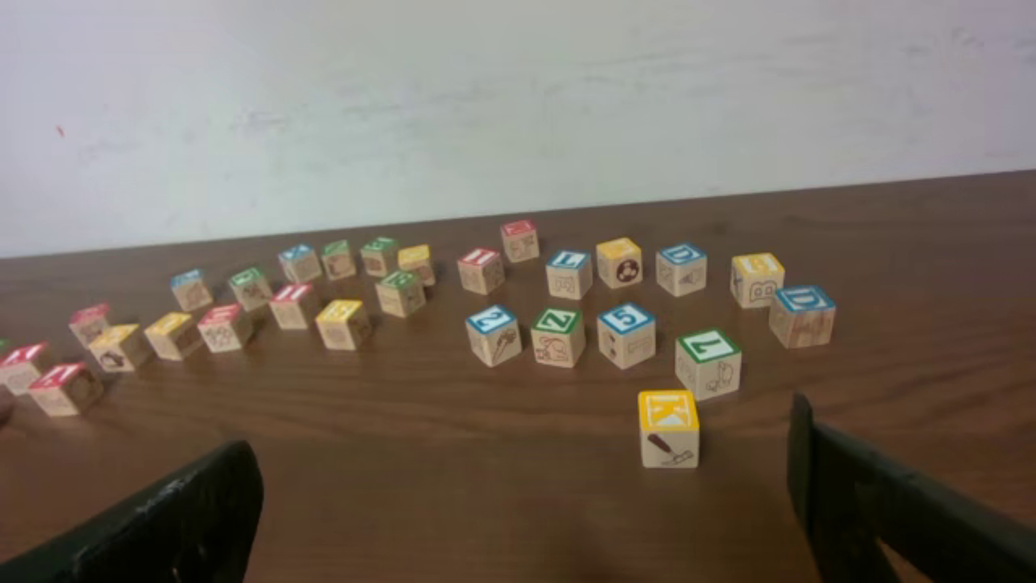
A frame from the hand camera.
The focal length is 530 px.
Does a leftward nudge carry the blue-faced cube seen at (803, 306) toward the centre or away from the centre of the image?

toward the centre

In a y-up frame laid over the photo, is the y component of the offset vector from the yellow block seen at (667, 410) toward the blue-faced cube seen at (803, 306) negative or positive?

positive

